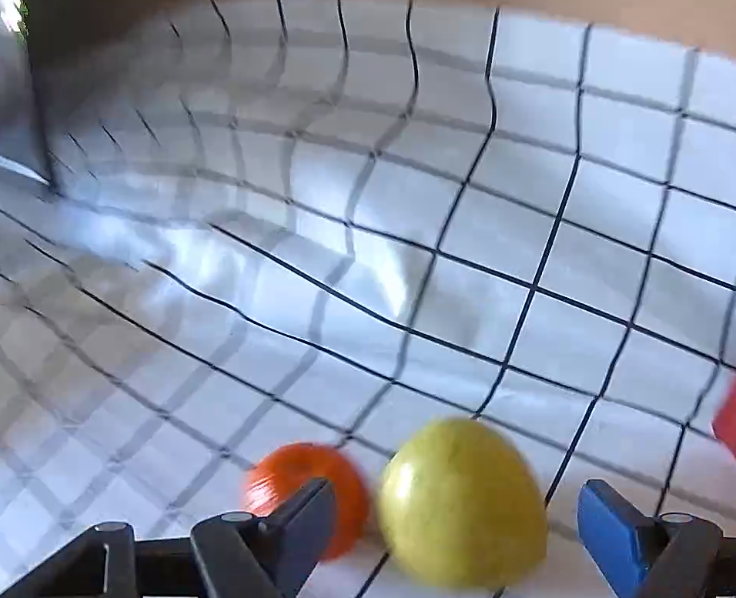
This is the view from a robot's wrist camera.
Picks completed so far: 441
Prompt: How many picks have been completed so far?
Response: 441 picks

Prompt: How far is the point at (44,492) from me, looking through this camera? Roughly is fine.
Response: 25 cm

Prompt: When you look at this picture and think about how far things are from the camera, which would you say is nearer, the point at (15,530) or the point at (382,588)?
Response: the point at (382,588)

Prompt: Is the green fruit near (462,503) out past 7 cm from the camera? Write 1 for yes and 0 for no.
Response: 1

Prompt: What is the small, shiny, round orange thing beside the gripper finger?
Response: It looks like an orange fruit, such as a tangerine.

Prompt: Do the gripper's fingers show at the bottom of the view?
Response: Yes, they do.

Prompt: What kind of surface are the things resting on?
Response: They are on a white sheet or lining with a grid of dark lines.

Prompt: Measure the point at (522,490) to the green fruit near (462,503), straight line. Roughly is fine.
Response: 2 cm

